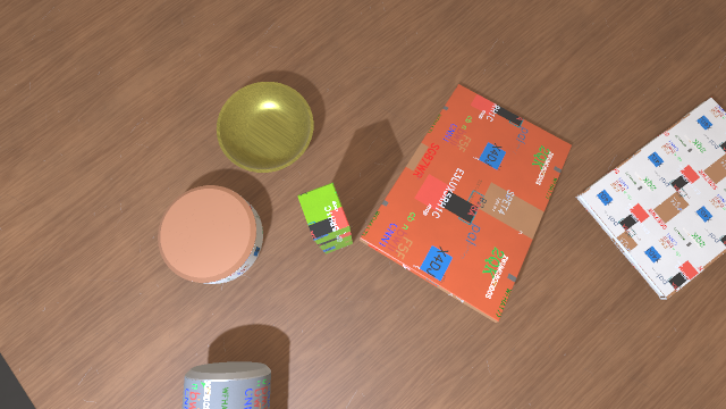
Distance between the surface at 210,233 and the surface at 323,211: 124 millimetres
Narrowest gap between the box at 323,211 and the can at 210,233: 47 millimetres
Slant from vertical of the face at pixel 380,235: 75°
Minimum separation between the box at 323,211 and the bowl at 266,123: 51 millimetres
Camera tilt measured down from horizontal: 78°
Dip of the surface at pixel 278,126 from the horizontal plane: 0°
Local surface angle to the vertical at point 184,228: 90°
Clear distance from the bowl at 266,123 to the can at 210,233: 22 millimetres
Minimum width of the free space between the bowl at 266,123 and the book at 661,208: 256 millimetres
